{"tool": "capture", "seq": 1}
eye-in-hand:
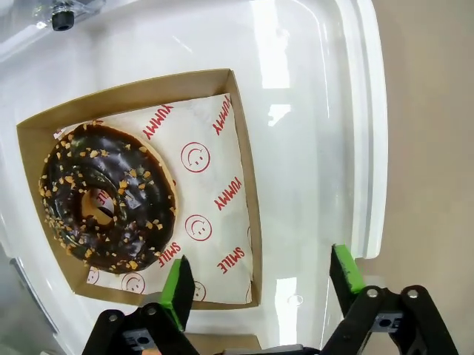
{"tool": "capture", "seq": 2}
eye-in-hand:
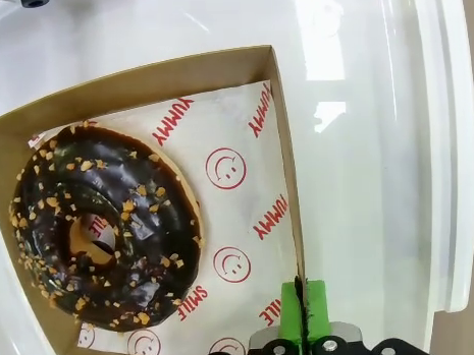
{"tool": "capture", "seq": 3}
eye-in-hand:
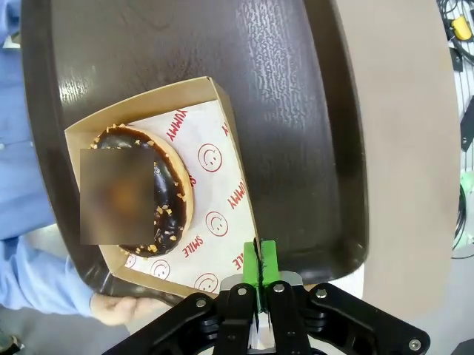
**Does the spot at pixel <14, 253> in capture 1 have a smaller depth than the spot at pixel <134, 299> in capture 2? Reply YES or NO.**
NO

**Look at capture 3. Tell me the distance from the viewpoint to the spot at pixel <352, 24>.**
Approx. 0.362 metres

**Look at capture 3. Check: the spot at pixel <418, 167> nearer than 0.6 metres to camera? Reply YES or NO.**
YES

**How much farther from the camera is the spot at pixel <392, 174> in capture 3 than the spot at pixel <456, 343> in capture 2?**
0.258 metres

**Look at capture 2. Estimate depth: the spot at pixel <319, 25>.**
Approx. 0.138 metres

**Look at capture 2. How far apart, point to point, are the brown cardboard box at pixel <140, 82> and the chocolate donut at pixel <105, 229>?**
Approx. 0.070 metres

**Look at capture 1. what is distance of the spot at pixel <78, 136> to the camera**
Approx. 0.134 metres

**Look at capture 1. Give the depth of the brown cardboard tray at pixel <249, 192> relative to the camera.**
Approx. 0.154 metres

